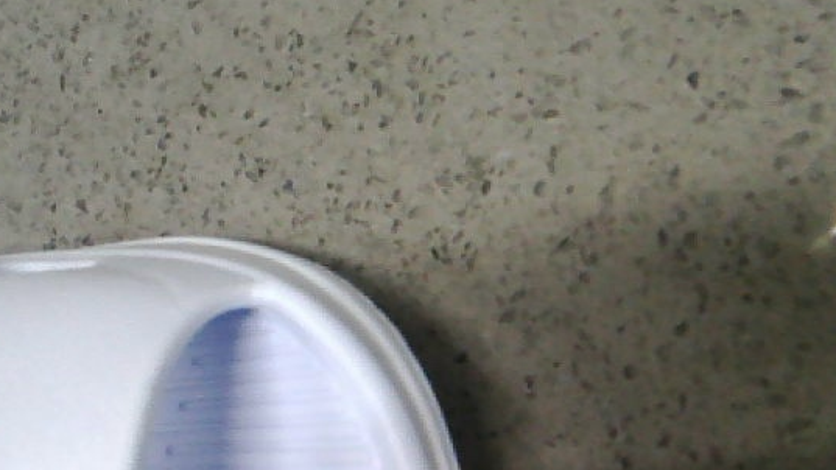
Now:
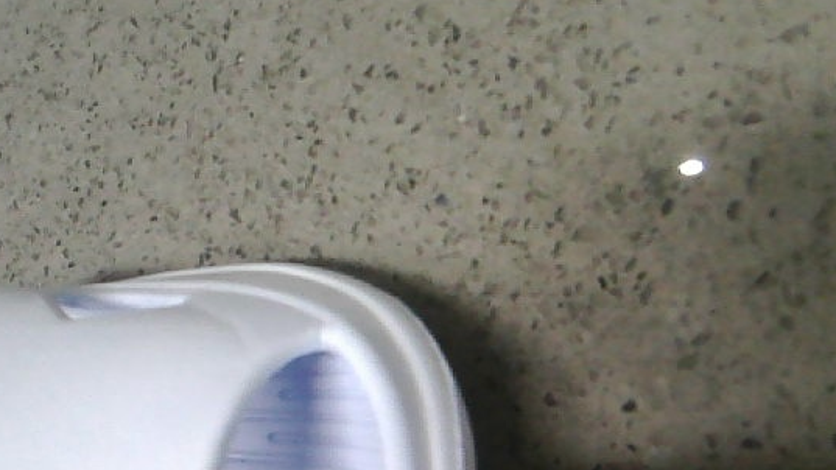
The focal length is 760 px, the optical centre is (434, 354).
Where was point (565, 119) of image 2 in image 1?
[399, 114]
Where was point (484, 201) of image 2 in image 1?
[329, 186]
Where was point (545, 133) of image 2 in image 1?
[382, 126]
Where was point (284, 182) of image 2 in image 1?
[133, 173]
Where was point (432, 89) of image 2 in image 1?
[278, 88]
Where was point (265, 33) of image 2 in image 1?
[114, 36]
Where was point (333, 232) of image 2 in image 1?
[184, 218]
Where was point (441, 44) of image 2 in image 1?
[286, 49]
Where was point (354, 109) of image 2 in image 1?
[204, 106]
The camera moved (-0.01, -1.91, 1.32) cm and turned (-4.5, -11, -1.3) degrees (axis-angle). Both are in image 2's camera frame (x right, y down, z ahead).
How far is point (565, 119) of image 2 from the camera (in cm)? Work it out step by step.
In image 1: (399, 114)
Lens distortion: small
With the camera's turn undone = (399, 114) rotated by (4.5, 11, 1.3) degrees = (553, 44)
Parallax in y = 44 − 119 = -75 px
Pixels from centre = 44 − 354 = -310 px
Depth = (focal length × move down − pixels from centre × move ahead) ÷ parallax = (760 × (-1.91) − (-310) × 1.32) ÷ (-75) = (-1451.6 − (-409.2)) ÷ (-75) = -1042.4 ÷ (-75) = 13.9 cm
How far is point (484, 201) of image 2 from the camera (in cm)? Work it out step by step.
In image 1: (329, 186)
Lens distortion: small
With the camera's turn undone = (329, 186) rotated by (4.5, 11, 1.3) degrees = (480, 123)
Parallax in y = 123 − 201 = -78 px
Pixels from centre = 123 − 354 = -231 px
Depth = (focal length × move down − pixels from centre × move ahead) ÷ parallax = (760 × (-1.91) − (-231) × 1.32) ÷ (-78) = (-1451.6 − (-304.92)) ÷ (-78) = -1146.68 ÷ (-78) = 14.7 cm
